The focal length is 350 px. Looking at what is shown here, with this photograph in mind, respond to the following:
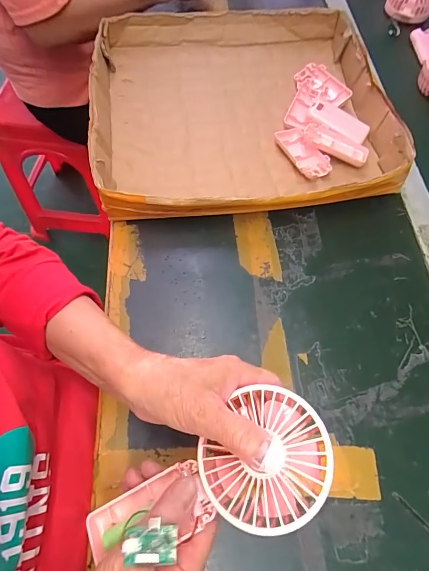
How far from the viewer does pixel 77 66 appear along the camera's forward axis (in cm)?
68.9

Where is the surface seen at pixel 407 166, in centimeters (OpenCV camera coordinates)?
(24.1, -14.8, 43.1)

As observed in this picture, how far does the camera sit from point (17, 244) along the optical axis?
30.7 centimetres

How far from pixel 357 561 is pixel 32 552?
0.882 feet

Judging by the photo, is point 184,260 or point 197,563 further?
point 184,260

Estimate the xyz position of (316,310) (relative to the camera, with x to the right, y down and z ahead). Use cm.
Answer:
(12.1, 2.9, 41.1)

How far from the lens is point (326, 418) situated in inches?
14.26

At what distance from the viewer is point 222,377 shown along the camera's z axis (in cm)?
25.4

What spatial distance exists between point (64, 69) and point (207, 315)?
0.609 metres

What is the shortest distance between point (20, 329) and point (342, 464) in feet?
1.061

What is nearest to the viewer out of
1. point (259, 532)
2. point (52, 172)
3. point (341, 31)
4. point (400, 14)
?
point (259, 532)

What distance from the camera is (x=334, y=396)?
37.2 centimetres

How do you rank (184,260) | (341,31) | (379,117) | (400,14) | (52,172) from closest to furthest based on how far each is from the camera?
(184,260) → (379,117) → (341,31) → (400,14) → (52,172)

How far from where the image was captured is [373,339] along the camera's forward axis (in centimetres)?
40.0

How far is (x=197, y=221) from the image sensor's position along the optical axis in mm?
459

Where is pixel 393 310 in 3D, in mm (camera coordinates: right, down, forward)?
(214, 30, 415)

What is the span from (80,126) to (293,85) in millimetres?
513

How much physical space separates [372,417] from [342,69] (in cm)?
52.8

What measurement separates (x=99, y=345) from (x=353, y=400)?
269mm

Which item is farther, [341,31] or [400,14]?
[400,14]

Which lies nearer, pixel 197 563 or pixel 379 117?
pixel 197 563

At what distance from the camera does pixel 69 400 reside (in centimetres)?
35.6

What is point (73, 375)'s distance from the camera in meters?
0.370
